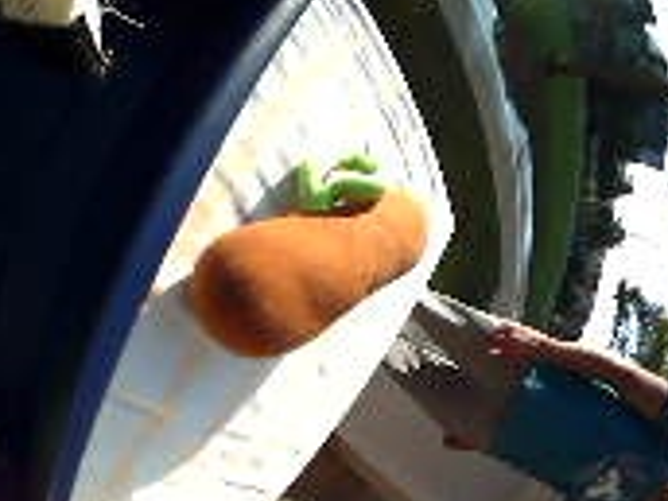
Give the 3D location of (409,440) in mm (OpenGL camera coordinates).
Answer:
(488, -1047, -1486)

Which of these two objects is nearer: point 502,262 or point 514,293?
point 502,262

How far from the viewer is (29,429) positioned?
6.1cm

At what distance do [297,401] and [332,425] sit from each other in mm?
115

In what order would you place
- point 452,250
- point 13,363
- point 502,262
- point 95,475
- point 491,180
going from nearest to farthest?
point 13,363, point 95,475, point 452,250, point 491,180, point 502,262

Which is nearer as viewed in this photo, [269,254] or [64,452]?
[64,452]

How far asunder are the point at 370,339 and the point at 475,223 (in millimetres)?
2578

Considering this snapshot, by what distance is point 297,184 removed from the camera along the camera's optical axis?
23.3 cm

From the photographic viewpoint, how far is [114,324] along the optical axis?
2.79 inches

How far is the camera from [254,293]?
141 mm

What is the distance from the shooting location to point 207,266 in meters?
0.149

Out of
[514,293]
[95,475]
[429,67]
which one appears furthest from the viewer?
[514,293]

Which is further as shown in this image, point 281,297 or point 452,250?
point 452,250

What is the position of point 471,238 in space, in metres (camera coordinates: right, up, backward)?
(1.256, 0.124, -2.645)

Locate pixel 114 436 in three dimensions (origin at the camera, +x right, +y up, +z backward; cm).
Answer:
(-16.2, -14.4, -15.4)

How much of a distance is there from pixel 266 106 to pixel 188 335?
0.581 feet

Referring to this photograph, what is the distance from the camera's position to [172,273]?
172mm

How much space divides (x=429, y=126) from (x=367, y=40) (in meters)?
1.654

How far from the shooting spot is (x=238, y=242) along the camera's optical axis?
15.4 cm

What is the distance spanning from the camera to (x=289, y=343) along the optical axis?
6.18 inches

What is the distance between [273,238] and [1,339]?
0.170 metres

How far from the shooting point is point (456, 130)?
1988 mm

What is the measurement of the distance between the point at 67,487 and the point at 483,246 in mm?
3325
